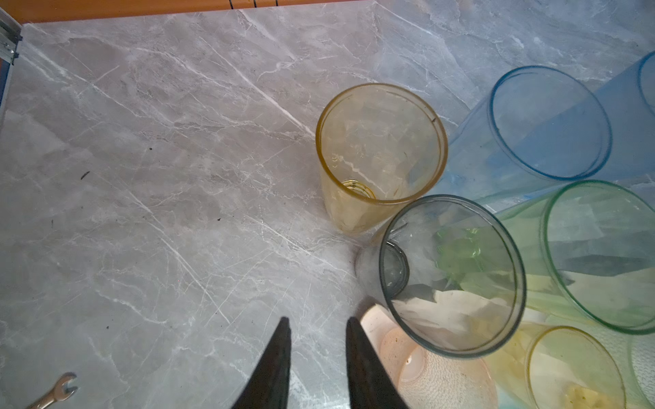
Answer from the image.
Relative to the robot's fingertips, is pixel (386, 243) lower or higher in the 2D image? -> In the 2D image, pixel (386, 243) appears higher than the robot's fingertips.
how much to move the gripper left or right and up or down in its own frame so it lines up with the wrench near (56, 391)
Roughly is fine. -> To center the wrench near (56, 391) on the tool axis, the gripper moves 25 centimetres left and 17 centimetres down.
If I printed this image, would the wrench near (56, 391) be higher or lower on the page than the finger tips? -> In the image, the wrench near (56, 391) appears lower than the finger tips.
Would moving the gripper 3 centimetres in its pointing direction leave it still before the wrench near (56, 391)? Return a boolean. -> True
